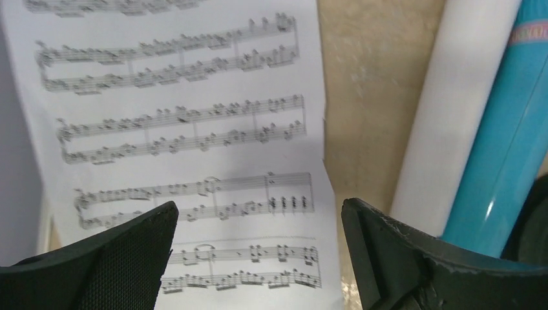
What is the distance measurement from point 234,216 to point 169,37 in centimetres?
13.5

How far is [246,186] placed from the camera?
19.7cm

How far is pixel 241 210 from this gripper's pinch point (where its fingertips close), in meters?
0.055

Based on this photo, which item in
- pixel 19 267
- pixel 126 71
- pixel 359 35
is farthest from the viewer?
pixel 126 71

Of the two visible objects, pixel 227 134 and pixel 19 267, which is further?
pixel 227 134

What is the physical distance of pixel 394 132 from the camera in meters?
0.182

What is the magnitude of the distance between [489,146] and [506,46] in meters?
0.054

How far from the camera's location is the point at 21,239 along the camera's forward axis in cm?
23.8

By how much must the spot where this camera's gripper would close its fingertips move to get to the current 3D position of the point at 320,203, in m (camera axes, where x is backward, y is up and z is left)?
(-0.044, -0.007, -0.037)

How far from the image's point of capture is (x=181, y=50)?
0.196 meters

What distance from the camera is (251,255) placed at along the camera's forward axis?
0.201 m

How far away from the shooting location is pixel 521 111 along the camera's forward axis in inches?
5.59

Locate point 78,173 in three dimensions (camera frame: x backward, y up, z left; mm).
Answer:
(-213, -12, 155)

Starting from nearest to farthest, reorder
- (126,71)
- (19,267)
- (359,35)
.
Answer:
(19,267) → (359,35) → (126,71)

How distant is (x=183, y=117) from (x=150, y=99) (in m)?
0.029

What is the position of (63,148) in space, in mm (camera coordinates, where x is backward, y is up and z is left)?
(-206, 7, 162)

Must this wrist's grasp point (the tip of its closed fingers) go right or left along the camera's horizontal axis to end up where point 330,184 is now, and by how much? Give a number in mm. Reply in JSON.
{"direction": "right", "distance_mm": 44}

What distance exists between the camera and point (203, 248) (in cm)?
20.6

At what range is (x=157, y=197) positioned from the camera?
0.684 ft

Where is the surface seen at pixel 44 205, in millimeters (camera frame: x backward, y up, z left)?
(-232, -41, 197)

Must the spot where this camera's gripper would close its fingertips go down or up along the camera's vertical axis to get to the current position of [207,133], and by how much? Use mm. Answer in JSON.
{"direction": "up", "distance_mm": 42}

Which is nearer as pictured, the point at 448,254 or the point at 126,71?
the point at 448,254

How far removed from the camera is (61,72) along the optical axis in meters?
0.196

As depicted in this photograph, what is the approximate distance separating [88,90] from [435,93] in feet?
0.759

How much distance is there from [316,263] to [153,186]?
0.133m
